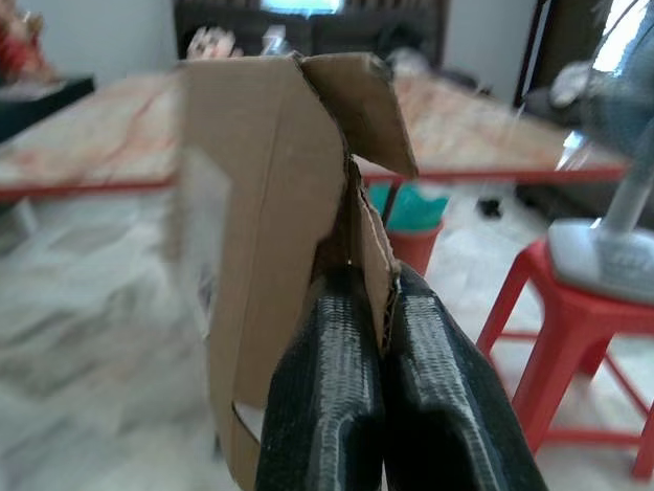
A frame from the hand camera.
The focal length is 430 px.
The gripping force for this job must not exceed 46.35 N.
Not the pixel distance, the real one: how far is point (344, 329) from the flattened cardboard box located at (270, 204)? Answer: Estimated: 5.6cm.
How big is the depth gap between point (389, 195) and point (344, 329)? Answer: 85.4cm farther.
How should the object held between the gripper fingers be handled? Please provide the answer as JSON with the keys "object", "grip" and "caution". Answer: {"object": "brown cardboard item", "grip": "gentle but secure", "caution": "avoid crushing the cardboard or tearing its loose flaps"}
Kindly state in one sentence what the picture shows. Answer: The picture shows a gripper holding a brown cardboard item in a room furnished with a table, a red stool and a fan.
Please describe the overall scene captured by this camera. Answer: Two dark gripper fingers with ribbed grey surfaces hold a piece of brown cardboard in an indoor room. Behind it are a table with a patterned top and red edging, and a red stool with the grey base of a fan resting on it. The floor is pale, and dark seating is visible in the background.
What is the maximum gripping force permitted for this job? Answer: The maximum permitted gripping force is 46.35 N.
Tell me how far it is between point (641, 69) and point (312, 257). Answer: Close to 79.7cm.
